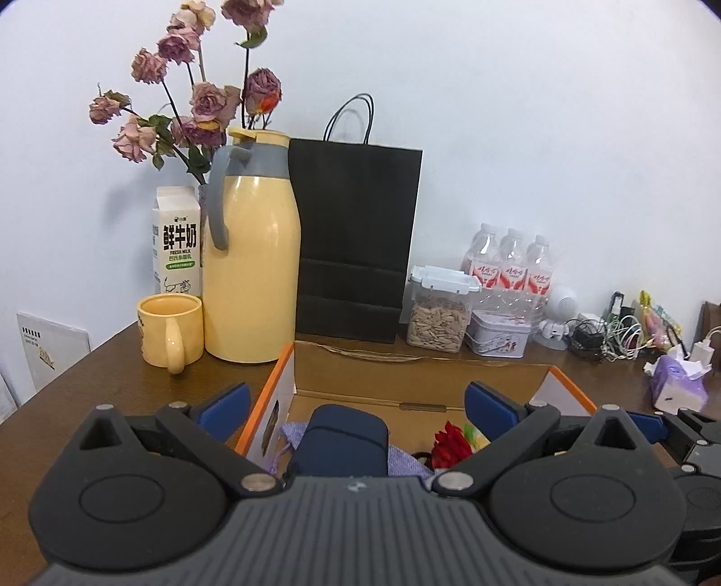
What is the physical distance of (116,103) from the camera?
398 millimetres

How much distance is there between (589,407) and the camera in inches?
11.19

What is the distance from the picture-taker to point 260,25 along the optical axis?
30.9 cm

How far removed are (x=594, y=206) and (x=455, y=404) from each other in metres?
0.585

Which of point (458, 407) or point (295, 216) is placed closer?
point (458, 407)

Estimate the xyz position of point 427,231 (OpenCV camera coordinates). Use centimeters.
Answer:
(13.6, -13.7, 64.2)

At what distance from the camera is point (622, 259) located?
64.3 centimetres

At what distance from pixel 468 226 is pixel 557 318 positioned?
0.280 meters

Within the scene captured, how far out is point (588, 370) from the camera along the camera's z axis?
0.541m

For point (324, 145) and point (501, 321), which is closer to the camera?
point (324, 145)

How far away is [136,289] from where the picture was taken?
0.681 m

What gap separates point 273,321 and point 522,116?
0.625m

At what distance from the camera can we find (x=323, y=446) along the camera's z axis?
0.235 m

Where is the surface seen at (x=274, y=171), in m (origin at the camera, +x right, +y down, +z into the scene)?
(-0.109, -0.170, 0.406)

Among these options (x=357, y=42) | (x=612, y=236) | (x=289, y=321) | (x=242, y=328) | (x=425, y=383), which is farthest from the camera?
(x=612, y=236)

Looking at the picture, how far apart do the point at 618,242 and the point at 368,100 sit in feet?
2.171

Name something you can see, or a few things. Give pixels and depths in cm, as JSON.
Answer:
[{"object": "yellow thermos jug", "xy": [253, 274], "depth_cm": 41.3}, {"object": "yellow mug", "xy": [171, 331], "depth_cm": 35.8}, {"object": "dark blue case", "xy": [345, 440], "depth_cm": 25.0}, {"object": "milk carton", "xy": [178, 242], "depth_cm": 47.9}, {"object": "black paper bag", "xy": [355, 244], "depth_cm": 54.3}, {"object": "open cardboard box", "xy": [418, 377], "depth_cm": 38.1}]

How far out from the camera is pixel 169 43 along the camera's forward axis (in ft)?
0.983
